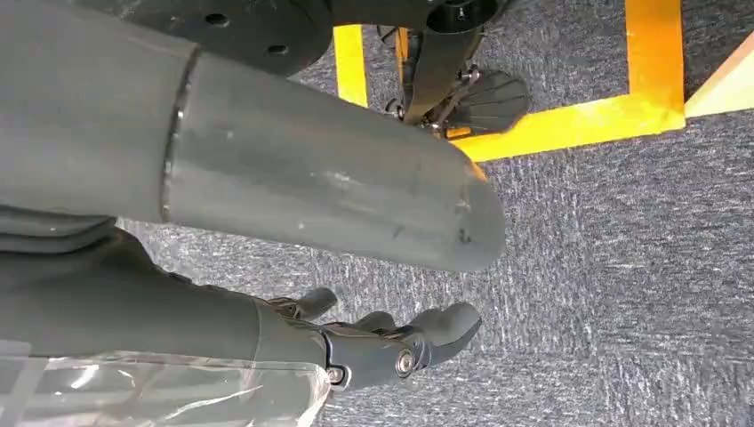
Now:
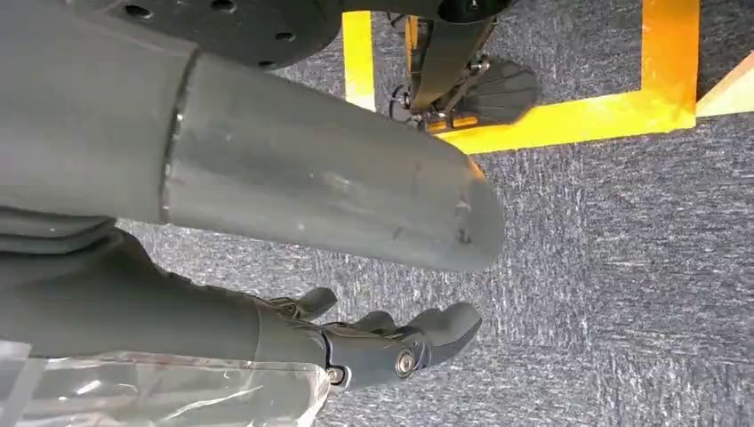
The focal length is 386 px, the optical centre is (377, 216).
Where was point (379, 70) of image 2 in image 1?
[371, 85]
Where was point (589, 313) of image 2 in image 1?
[593, 317]
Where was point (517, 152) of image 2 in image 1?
[512, 160]
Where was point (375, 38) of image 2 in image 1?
[367, 54]
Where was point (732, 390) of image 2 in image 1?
[741, 389]
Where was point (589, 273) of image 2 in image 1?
[589, 277]
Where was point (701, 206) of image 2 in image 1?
[696, 205]
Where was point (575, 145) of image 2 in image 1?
[568, 150]
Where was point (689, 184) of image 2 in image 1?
[683, 184]
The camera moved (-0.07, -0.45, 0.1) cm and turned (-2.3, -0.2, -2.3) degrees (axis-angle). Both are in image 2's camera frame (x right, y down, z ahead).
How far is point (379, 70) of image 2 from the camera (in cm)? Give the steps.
Match in image 1: (371, 85)
Lens distortion: small
With the camera's turn undone = (371, 85) rotated by (2.3, 0.2, 2.3) degrees = (378, 67)
Parallax in y = 67 - 70 = -3 px, too small to triangulate
Depth by eye ≈ 71.1 cm
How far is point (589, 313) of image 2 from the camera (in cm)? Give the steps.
Match in image 1: (593, 317)
Lens distortion: small
With the camera's turn undone = (593, 317) rotated by (2.3, 0.2, 2.3) degrees = (589, 309)
Parallax in y = 309 - 313 = -4 px, too small to triangulate
Depth by eye ≈ 56.1 cm
